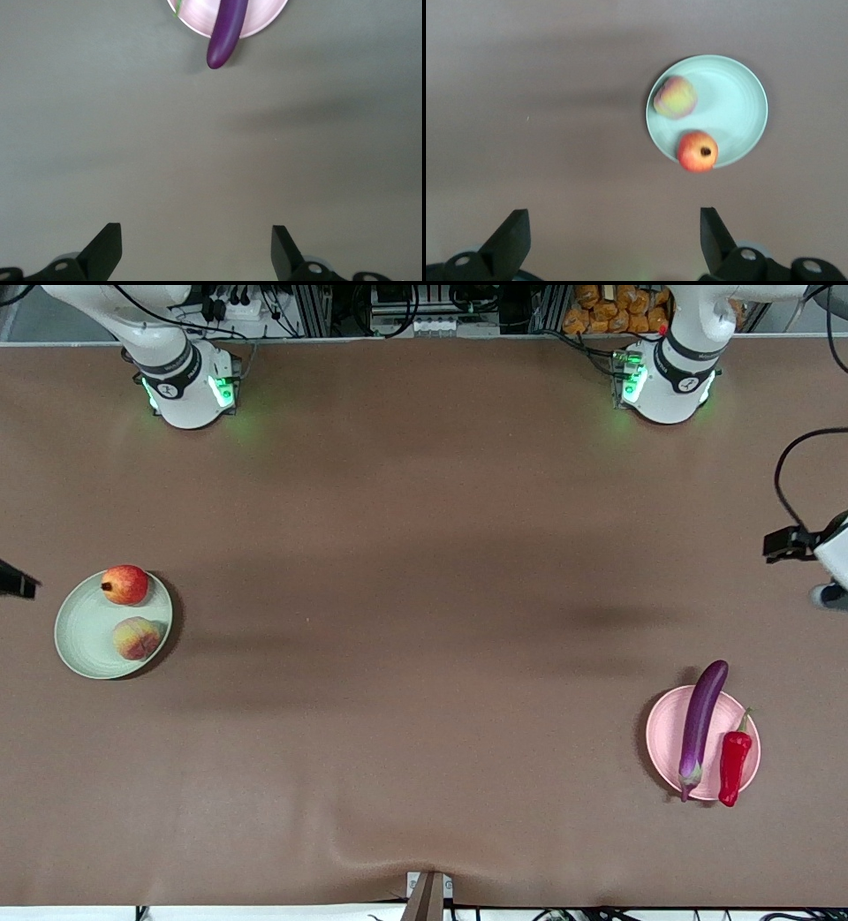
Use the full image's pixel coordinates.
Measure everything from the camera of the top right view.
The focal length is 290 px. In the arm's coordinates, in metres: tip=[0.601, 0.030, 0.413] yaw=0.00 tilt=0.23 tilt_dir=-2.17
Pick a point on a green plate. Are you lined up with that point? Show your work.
Green plate: pixel (738, 106)
Spot straight below the gripper: (654, 73)
Error right in the picture ≈ 0.158 m
Error up in the picture ≈ -0.059 m
Picture right, in the arm's axes = (cos(yaw), sin(yaw)) = (cos(0.00), sin(0.00)) = (1.000, 0.000)
Picture up, in the arm's axes = (-sin(yaw), cos(yaw)) = (0.000, 1.000)
Move = error right * picture right + error up * picture up = 0.158 * (1.000, 0.000) + (-0.059) * (0.000, 1.000) = (0.158, -0.059) m
New position = tip + move = (0.601, 0.030) + (0.158, -0.059) = (0.759, -0.029) m
Distance to move = sqrt(0.158^2 + (-0.059)^2) = 0.169 m
Lined up (within 0.02 m)? 0.169 >= 0.02, so no
